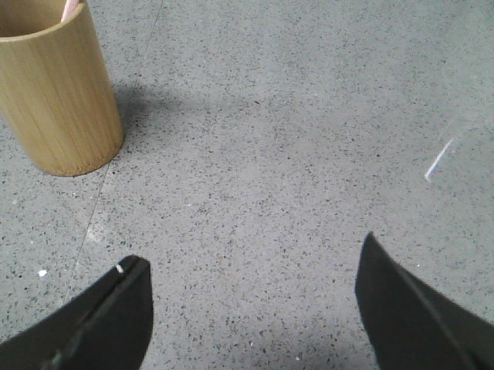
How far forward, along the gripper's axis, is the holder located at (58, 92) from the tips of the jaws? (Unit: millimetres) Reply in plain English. The gripper's remaining advance to be level with the holder located at (58, 92) is 152 millimetres.
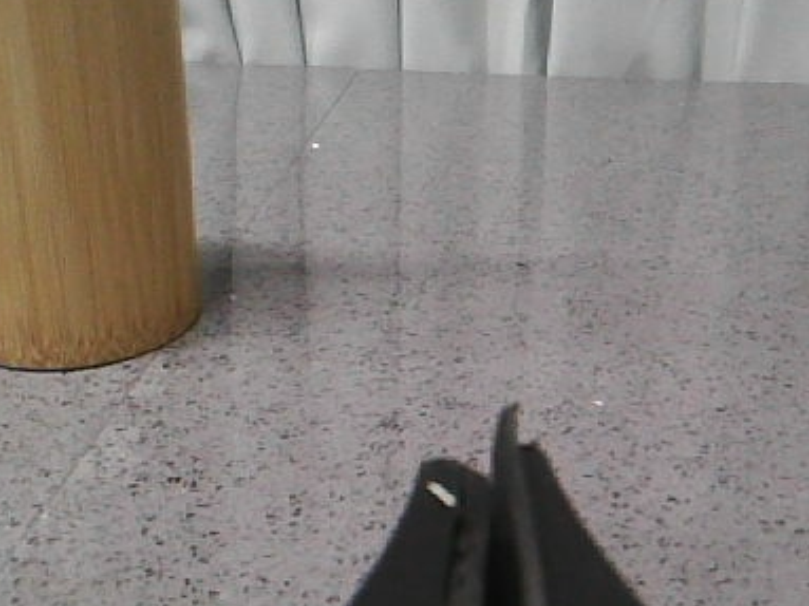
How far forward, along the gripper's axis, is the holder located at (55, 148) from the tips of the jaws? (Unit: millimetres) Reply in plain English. The gripper's remaining advance to be level with the holder located at (55, 148) is 205 millimetres.
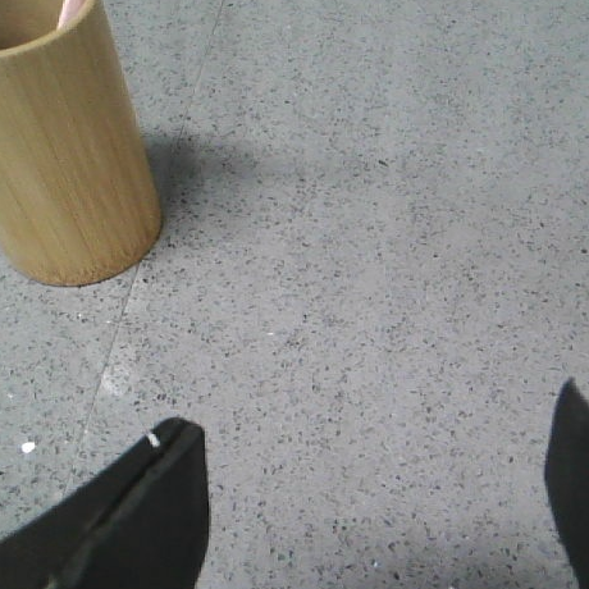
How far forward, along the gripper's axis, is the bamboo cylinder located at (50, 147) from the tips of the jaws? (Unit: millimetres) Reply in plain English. The gripper's remaining advance to be level with the bamboo cylinder located at (50, 147) is 152 millimetres.
